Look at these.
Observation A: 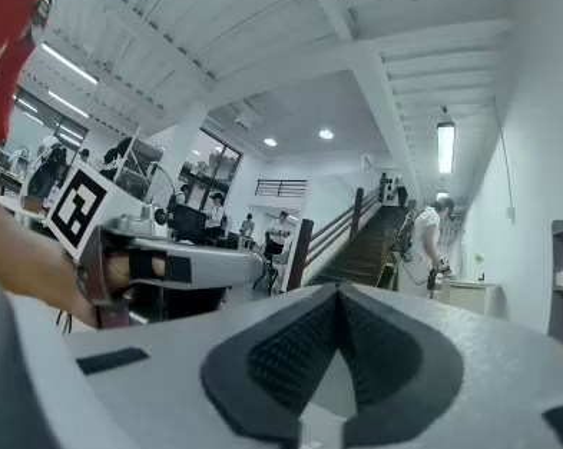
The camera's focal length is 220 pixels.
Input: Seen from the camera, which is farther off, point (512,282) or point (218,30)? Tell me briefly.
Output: Point (218,30), I'd say.
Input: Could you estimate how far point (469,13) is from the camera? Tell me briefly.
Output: 63 centimetres from the camera.
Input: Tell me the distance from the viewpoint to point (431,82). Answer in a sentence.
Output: It's roughly 149 centimetres from the lens.
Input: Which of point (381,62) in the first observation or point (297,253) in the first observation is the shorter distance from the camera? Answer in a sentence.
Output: The nearer one is point (381,62) in the first observation.
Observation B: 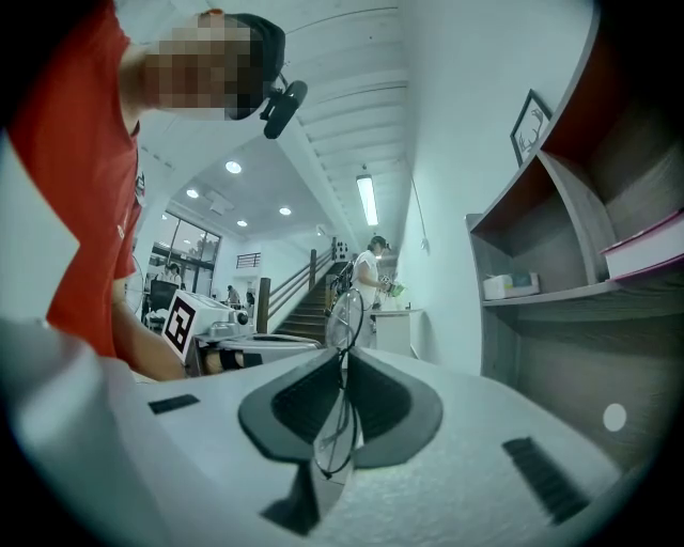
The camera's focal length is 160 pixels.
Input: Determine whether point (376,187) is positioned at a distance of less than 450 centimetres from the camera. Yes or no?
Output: yes
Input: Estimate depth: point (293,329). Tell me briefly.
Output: Estimated at 311 centimetres.
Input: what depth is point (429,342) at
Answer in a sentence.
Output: The camera is 141 centimetres from point (429,342).
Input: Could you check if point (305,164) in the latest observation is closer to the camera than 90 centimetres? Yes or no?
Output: no
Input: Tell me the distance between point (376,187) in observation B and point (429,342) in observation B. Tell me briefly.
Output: Best guess: 233 centimetres.
